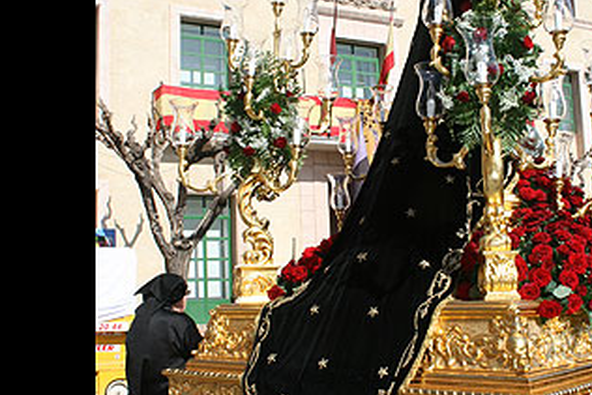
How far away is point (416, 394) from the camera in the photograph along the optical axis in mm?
2964

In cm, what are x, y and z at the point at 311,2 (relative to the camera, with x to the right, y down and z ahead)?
(9, -103, 416)

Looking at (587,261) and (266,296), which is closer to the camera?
(587,261)

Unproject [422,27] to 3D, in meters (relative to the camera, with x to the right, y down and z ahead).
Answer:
(0.65, -0.87, 3.99)

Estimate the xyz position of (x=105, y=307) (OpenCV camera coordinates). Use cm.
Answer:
(-283, 166, 1207)

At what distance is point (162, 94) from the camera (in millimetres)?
13998

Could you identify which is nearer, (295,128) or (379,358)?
(379,358)

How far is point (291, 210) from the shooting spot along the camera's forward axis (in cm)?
1505

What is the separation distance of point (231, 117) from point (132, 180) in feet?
33.0

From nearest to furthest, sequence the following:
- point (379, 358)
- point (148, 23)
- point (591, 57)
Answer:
point (379, 358) → point (591, 57) → point (148, 23)

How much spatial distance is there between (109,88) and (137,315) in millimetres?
9869

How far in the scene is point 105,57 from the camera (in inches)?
555

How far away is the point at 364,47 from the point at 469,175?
13.1m

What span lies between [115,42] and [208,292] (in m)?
4.77

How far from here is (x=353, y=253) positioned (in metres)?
3.82

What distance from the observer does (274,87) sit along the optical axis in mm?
4454

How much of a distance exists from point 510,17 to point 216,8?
1250 centimetres

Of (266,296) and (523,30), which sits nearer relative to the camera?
(523,30)

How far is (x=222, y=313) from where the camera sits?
4196 millimetres

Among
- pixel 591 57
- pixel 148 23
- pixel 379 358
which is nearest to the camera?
pixel 379 358

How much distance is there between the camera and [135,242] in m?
14.1

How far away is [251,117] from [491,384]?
7.22ft

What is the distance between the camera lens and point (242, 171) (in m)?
4.50
